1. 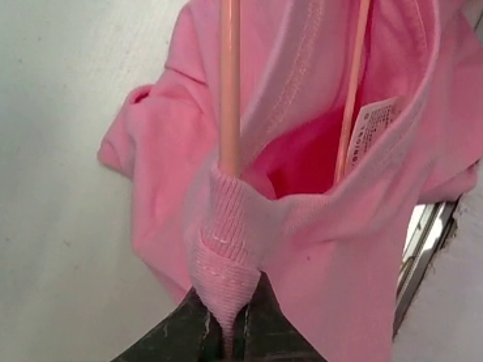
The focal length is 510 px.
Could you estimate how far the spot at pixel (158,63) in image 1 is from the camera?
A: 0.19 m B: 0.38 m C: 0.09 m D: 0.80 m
B
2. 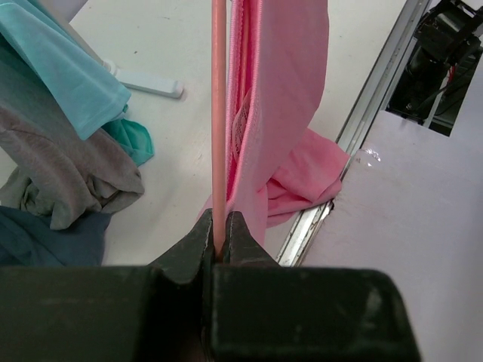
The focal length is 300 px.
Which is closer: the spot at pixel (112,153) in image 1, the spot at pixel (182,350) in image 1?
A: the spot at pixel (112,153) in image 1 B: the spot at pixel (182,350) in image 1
B
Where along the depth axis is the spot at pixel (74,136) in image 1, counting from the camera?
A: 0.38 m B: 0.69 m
A
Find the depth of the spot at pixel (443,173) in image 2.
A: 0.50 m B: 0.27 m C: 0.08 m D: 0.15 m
A
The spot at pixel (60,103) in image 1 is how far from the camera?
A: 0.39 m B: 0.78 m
A
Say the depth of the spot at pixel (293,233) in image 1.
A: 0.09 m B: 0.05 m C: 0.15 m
C
